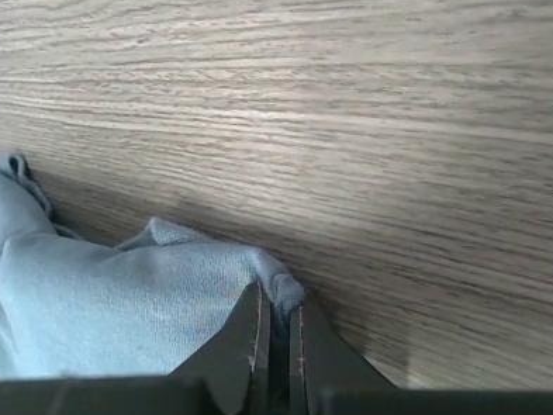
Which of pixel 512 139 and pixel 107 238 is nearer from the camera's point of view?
pixel 512 139

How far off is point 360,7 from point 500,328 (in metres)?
0.073

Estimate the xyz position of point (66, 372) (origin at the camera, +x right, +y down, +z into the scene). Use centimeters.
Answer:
(-7.8, 6.1, 20.5)

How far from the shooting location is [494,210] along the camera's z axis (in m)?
0.108

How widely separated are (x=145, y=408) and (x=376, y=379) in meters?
0.054

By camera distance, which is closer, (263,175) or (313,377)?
(313,377)

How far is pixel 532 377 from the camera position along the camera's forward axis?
0.369ft

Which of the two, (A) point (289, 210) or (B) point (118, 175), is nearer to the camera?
(A) point (289, 210)

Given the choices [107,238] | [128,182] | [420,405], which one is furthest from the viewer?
[107,238]

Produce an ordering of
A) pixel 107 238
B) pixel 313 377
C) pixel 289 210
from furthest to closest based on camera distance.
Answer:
pixel 107 238
pixel 289 210
pixel 313 377

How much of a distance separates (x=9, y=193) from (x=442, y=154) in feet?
0.623

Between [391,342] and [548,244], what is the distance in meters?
0.048

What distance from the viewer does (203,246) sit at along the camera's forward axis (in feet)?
0.529

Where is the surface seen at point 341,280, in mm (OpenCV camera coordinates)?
(17, 19, 140)

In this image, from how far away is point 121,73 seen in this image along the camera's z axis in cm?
17.7

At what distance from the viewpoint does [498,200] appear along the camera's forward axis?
4.20 inches

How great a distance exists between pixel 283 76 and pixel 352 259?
0.156ft

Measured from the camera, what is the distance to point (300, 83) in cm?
13.1

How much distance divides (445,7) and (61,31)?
0.461 feet

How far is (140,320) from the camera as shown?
161 mm

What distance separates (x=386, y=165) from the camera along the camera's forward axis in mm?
122

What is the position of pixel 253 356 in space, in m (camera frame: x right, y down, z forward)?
(-0.004, 0.025, 0.093)

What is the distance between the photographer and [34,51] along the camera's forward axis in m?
0.209
